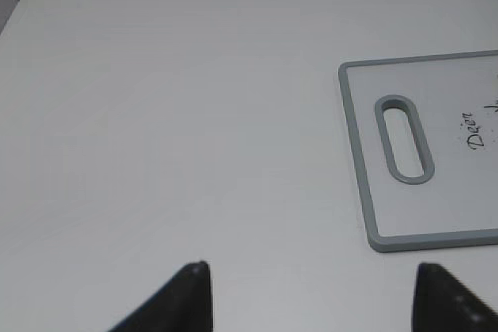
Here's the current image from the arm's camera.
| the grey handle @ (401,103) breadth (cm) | 4.0 |
